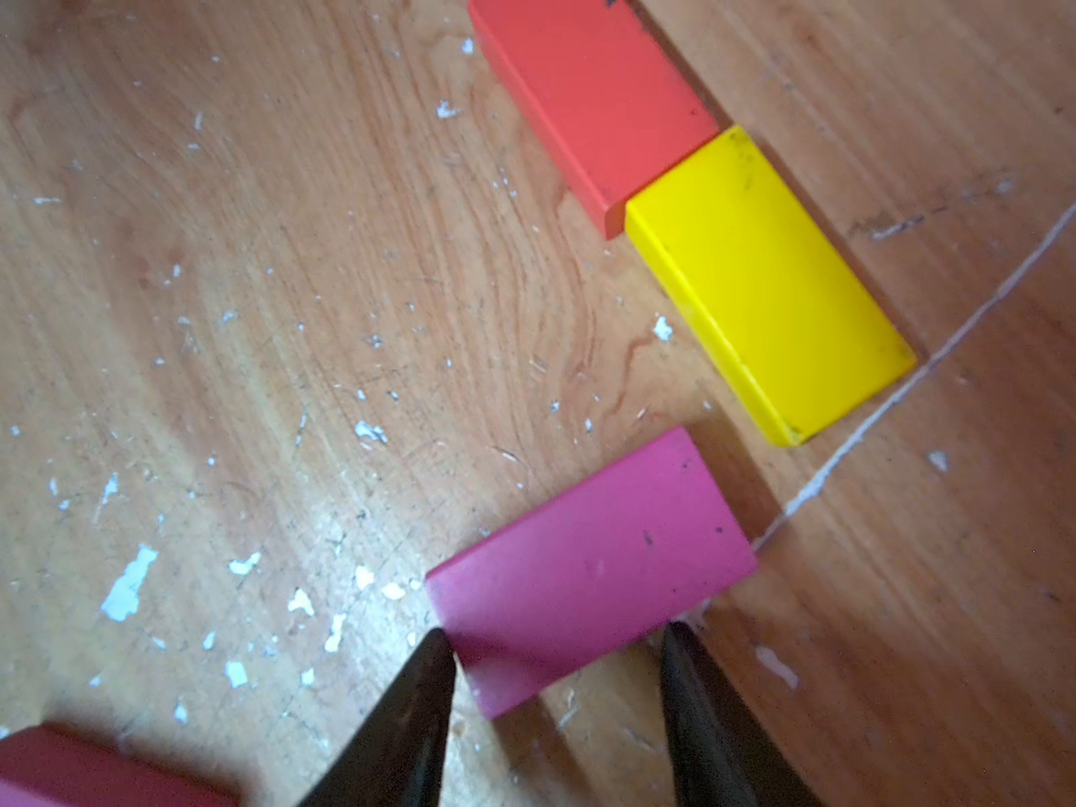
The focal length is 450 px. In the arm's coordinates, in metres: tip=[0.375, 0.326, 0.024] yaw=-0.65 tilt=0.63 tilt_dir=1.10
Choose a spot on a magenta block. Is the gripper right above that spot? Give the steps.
Magenta block: at (590, 565)
Spot straight below the gripper: (562, 654)
Offset right in the image ≈ 0.007 m
Offset up in the image ≈ 0.019 m
Image right, in the arm's axes = (cos(yaw), sin(yaw)) = (cos(-0.65), sin(-0.65)) = (0.796, -0.605)
Image up, in the arm's axes = (-sin(yaw), cos(yaw)) = (0.605, 0.796)
Move = offset right × image right + offset up × image up = 0.007 × (0.796, -0.605) + 0.019 × (0.605, 0.796) = (0.017, 0.011) m
Target = tip + move = (0.375, 0.326) + (0.017, 0.011) = (0.392, 0.337) m
Distance to move = √(0.017² + 0.011²) = 0.02025 m
Lined up (within 0.02 m)? 0.02025 ≥ 0.02, so no
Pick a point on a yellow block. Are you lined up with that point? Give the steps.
Yellow block: at (758, 280)
Spot straight below the gripper: (562, 654)
Offset right in the image ≈ 0.041 m
Offset up in the image ≈ 0.073 m
Image right, in the arm's axes = (cos(yaw), sin(yaw)) = (cos(-0.65), sin(-0.65)) = (0.796, -0.605)
Image up, in the arm's axes = (-sin(yaw), cos(yaw)) = (0.605, 0.796)
Move = offset right × image right + offset up × image up = 0.041 × (0.796, -0.605) + 0.073 × (0.605, 0.796) = (0.077, 0.033) m
Target = tip + move = (0.375, 0.326) + (0.077, 0.033) = (0.452, 0.359) m
Distance to move = √(0.077² + 0.033²) = 0.084 m
Lined up (within 0.02 m)? 0.084 ≥ 0.02, so no
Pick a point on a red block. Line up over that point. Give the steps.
Red block: at (590, 96)
Spot straight below the gripper: (562, 654)
Offset right in the image ≈ 0.007 m
Offset up in the image ≈ 0.116 m
Image right, in the arm's axes = (cos(yaw), sin(yaw)) = (cos(-0.65), sin(-0.65)) = (0.796, -0.605)
Image up, in the arm's axes = (-sin(yaw), cos(yaw)) = (0.605, 0.796)
Move = offset right × image right + offset up × image up = 0.007 × (0.796, -0.605) + 0.116 × (0.605, 0.796) = (0.076, 0.088) m
Target = tip + move = (0.375, 0.326) + (0.076, 0.088) = (0.451, 0.414) m
Distance to move = √(0.076² + 0.088²) = 0.116 m
Lined up to begin with (within 0.02 m)? 0.116 ≥ 0.02, so no
